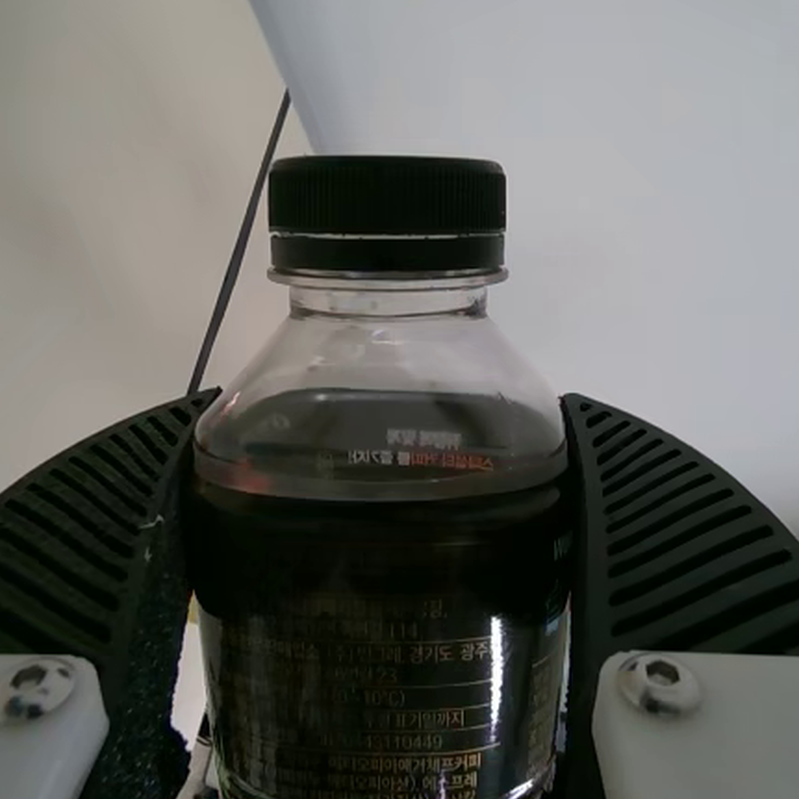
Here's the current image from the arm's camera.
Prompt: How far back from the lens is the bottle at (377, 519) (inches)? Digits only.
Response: 3.7

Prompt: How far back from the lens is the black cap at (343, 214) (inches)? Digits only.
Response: 4.0

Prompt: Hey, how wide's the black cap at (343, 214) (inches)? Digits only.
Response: 0.6

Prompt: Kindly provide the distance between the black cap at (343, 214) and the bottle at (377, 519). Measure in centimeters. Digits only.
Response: 4.3

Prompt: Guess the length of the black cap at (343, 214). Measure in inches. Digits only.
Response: 1.4

